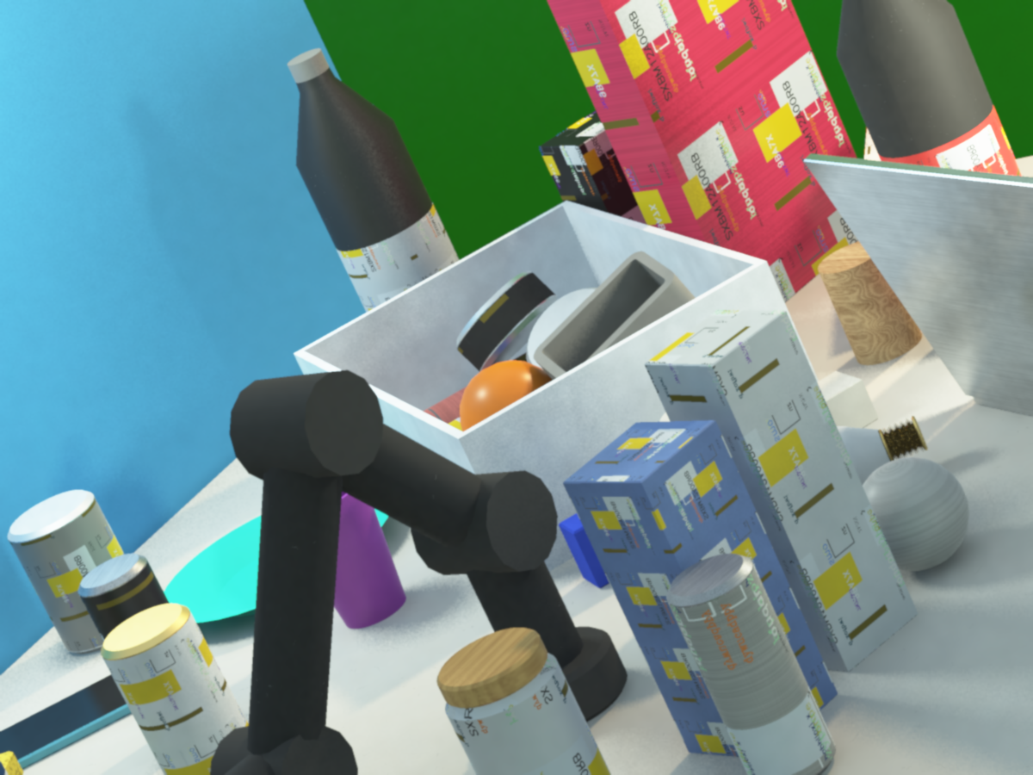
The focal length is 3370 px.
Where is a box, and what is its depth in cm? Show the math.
Location: (791, 474)
Edges: (706, 318), (862, 660)
Size in pixels = √((862 - 706)² + (660 - 318)²) = 376 px
Actual size ≈ 22.8 cm
Depth = focal length × actual size / size in pixels = 3370 × 22.8 / 376 = 204.4 cm
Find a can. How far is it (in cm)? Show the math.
Location: (504, 321)
Edges: (469, 360), (545, 284)
Size in pixels = √((545 - 469)² + (360 - 284)²) = 107 px
Actual size ≈ 8.4 cm
Depth = focal length × actual size / size in pixels = 3370 × 8.4 / 107 = 264.6 cm
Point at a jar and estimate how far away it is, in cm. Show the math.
Location: (516, 709)
Edges: (462, 746), (572, 693)
Size in pixels = √((572 - 462)² + (746 - 693)²) = 122 px
Actual size ≈ 6.9 cm
Depth = focal length × actual size / size in pixels = 3370 × 6.9 / 122 = 190.6 cm
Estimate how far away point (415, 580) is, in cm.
247.5
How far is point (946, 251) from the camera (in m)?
2.179
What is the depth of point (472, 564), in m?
2.104
